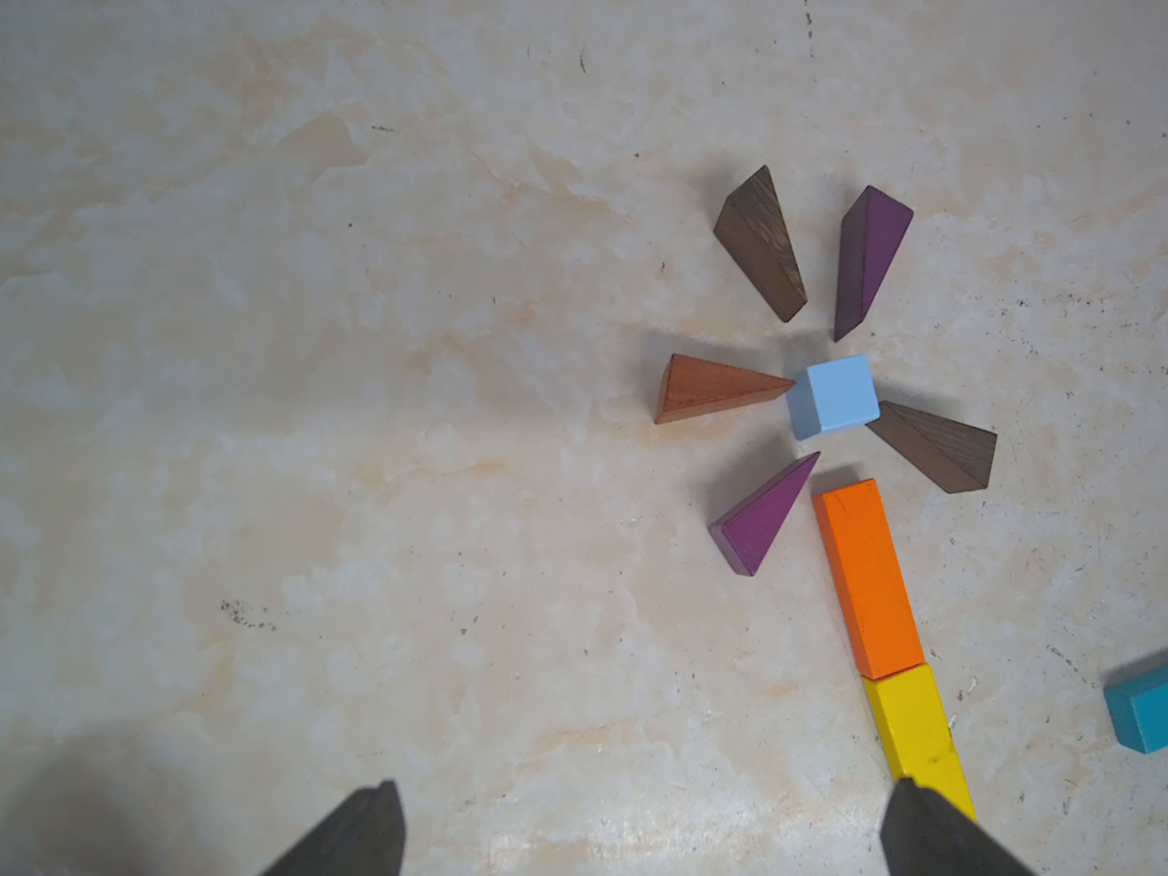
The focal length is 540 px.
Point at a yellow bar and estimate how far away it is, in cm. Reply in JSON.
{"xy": [911, 722], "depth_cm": 26.3}
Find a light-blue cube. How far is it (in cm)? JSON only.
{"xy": [838, 394], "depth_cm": 25.0}
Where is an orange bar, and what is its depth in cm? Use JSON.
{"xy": [868, 573], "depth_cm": 26.4}
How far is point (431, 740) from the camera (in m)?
0.25
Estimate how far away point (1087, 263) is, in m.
0.30
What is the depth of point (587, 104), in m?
0.28
